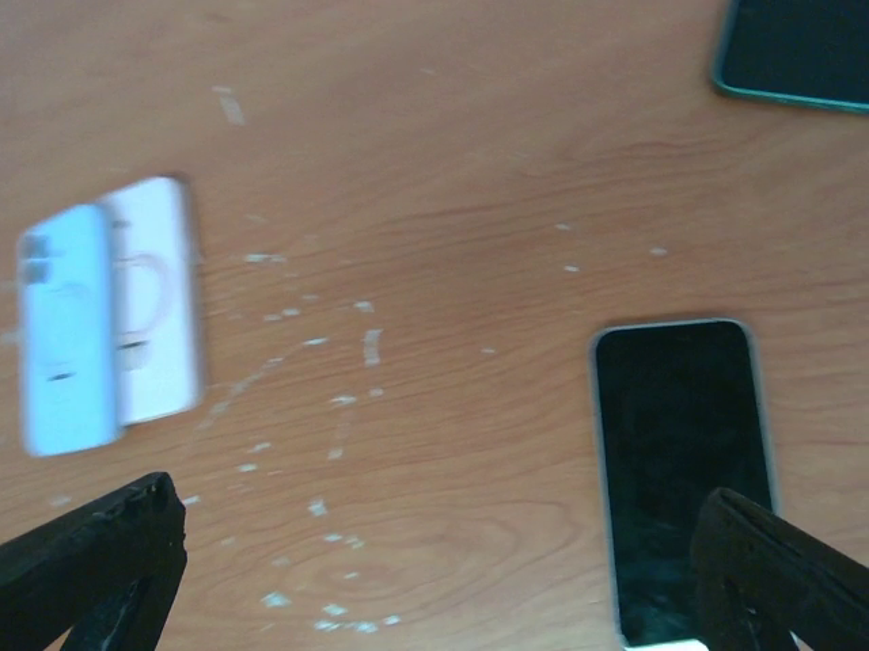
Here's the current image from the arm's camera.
How far should the hand move laterally to line up with the phone case at (64, 254)? A rough figure will do. Say it as you would aloud.
Answer:
twenty-four centimetres left
Is the phone case at (64, 254) beyond where the jaws end up after a 10 centimetres advance along their pointing direction?
Answer:
yes
